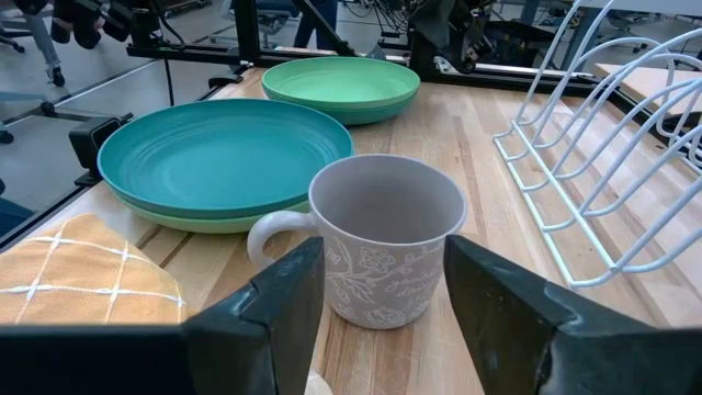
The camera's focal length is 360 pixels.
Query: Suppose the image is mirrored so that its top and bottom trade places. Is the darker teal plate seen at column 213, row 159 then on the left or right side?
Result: left
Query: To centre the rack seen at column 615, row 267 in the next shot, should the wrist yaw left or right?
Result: right
